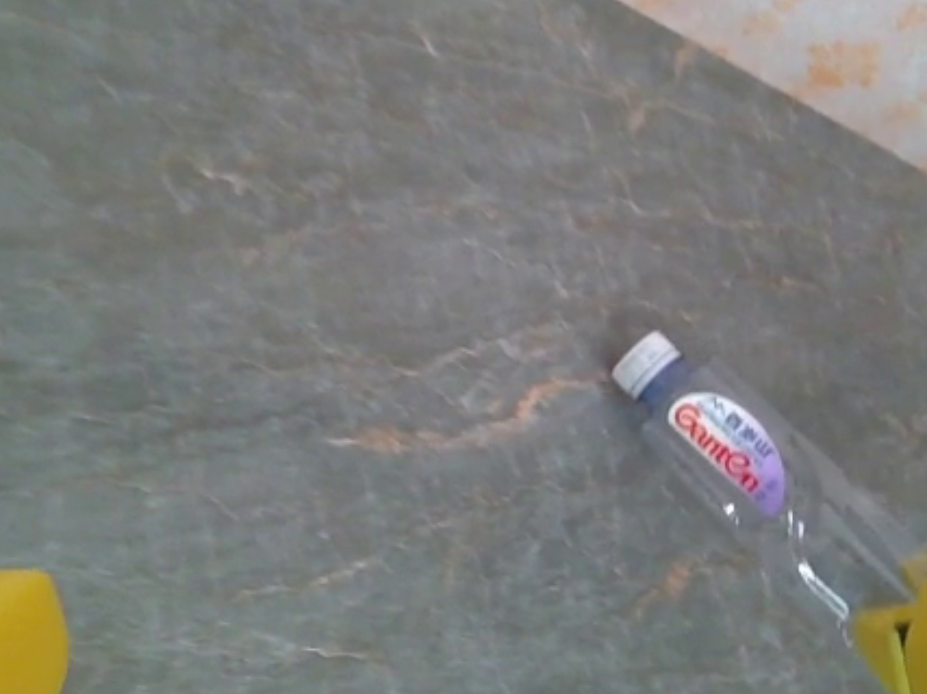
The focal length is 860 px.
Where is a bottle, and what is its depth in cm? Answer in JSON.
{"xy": [828, 545], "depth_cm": 36.6}
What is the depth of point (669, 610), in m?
0.404
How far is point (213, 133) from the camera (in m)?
0.363
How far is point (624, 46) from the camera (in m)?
0.521
